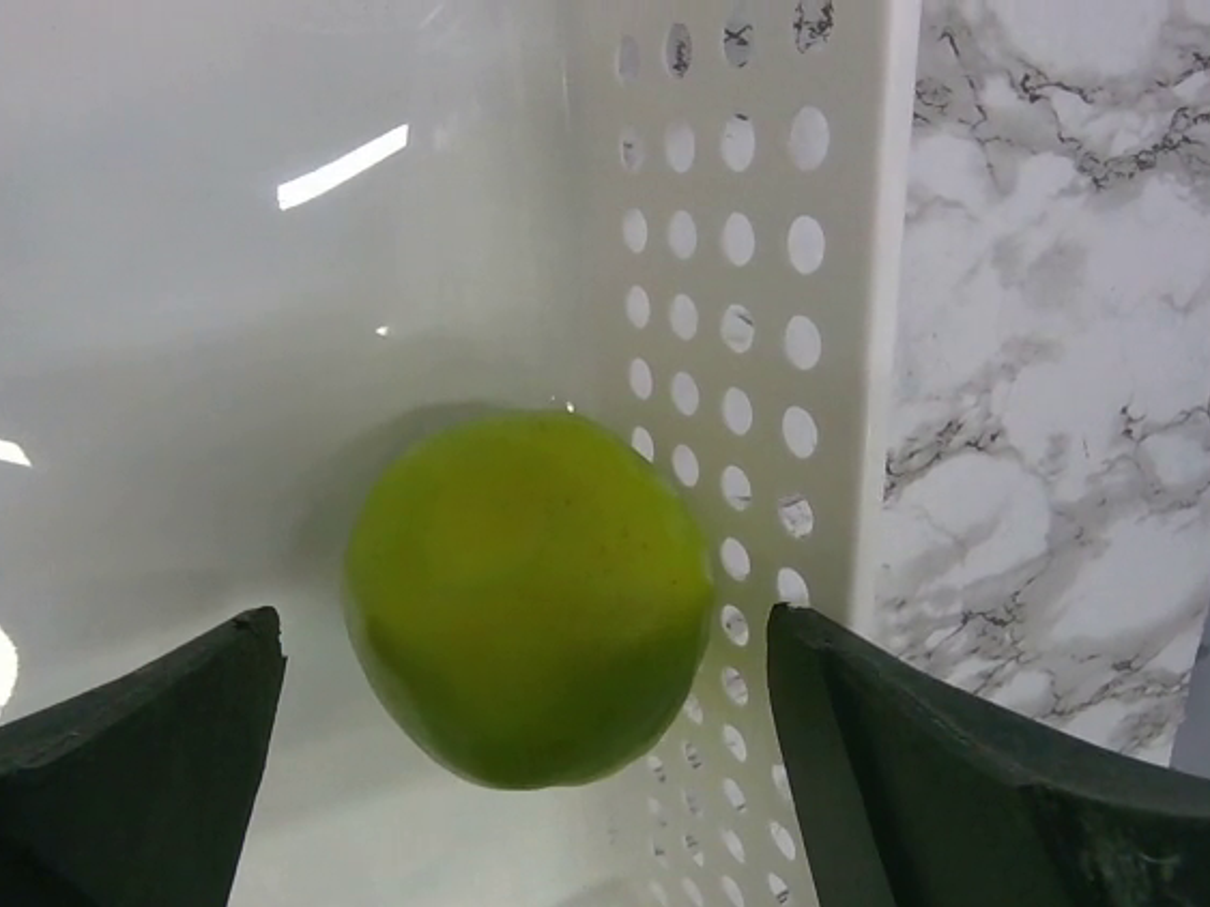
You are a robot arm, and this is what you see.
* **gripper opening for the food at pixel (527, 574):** 64 mm.
